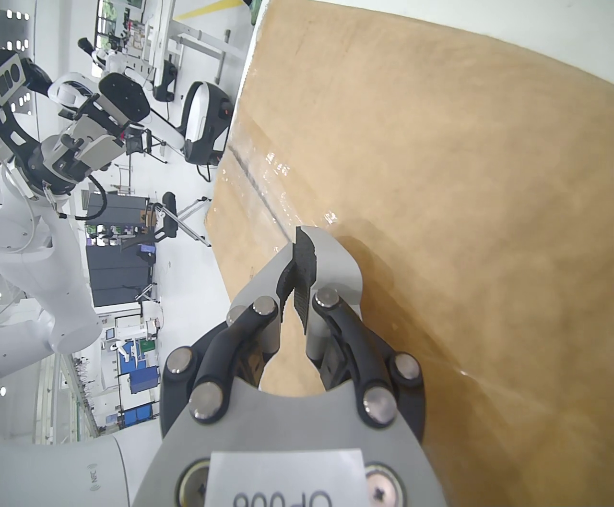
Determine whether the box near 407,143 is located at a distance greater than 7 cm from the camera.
Yes
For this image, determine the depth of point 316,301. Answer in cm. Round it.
It's about 9 cm away.
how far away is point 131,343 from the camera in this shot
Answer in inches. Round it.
The camera is 177 in from point 131,343.
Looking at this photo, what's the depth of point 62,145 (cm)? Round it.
Somewhere near 23 cm.
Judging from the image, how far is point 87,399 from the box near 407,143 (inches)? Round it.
Approximately 306 in.
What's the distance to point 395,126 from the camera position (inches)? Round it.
Roughly 4 in.
